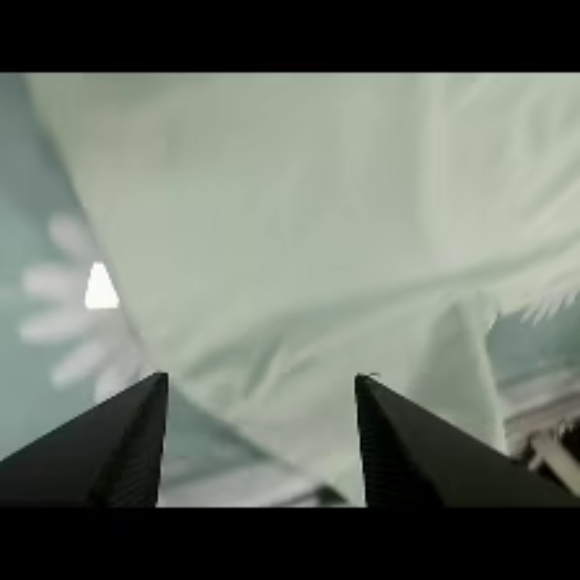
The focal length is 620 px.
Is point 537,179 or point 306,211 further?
point 537,179

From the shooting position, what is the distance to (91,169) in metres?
0.20

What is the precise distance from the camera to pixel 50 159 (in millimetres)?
188

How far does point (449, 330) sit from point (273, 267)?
0.563 ft

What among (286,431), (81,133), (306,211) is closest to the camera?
(81,133)

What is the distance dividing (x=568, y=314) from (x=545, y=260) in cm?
10.4

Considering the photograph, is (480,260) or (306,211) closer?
(306,211)

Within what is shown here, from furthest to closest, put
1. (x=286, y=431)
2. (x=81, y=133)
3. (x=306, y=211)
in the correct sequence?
(x=286, y=431) > (x=306, y=211) > (x=81, y=133)

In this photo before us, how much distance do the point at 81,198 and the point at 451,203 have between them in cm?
19.5

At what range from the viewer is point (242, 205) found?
0.786ft

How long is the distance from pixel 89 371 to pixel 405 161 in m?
0.16

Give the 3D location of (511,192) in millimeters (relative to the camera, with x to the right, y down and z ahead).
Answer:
(134, -60, 346)

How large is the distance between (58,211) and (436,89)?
6.63 inches

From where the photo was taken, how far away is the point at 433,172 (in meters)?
0.30

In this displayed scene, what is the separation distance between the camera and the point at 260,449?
344mm

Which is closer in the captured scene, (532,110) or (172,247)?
(172,247)

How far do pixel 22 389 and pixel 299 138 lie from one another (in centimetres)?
14.0

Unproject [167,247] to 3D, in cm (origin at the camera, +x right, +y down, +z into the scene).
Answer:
(-3.8, -2.0, 23.0)

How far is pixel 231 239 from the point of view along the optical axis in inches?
9.67

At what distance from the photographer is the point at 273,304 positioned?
0.28 m

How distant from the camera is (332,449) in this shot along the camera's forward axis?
0.39 metres

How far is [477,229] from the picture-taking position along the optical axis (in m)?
0.35

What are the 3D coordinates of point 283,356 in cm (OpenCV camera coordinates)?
(0.7, 2.8, 30.7)
